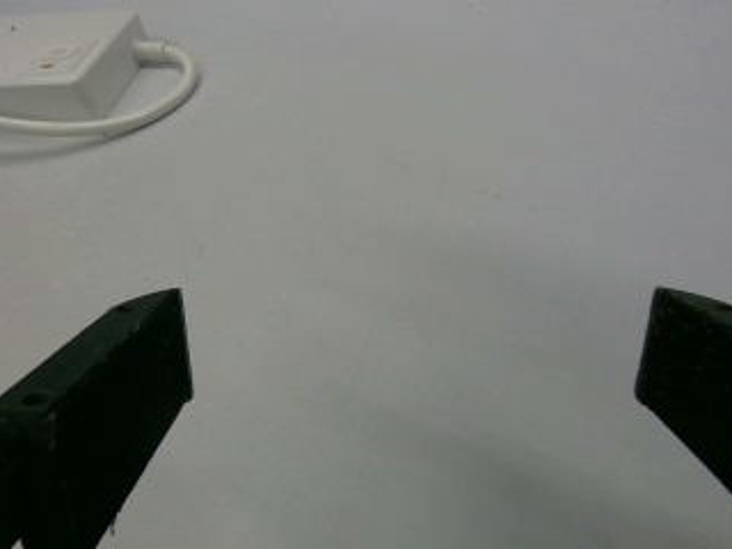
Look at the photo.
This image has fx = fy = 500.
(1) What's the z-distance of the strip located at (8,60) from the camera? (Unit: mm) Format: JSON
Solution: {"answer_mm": 259}
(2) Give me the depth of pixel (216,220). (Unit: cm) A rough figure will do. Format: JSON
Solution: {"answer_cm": 20}
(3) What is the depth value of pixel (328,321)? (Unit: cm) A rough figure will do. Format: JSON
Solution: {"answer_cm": 16}
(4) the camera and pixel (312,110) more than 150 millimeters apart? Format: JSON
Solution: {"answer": true}
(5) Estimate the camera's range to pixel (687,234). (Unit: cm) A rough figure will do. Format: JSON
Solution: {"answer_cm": 17}
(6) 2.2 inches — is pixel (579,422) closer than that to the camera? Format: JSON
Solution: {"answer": false}
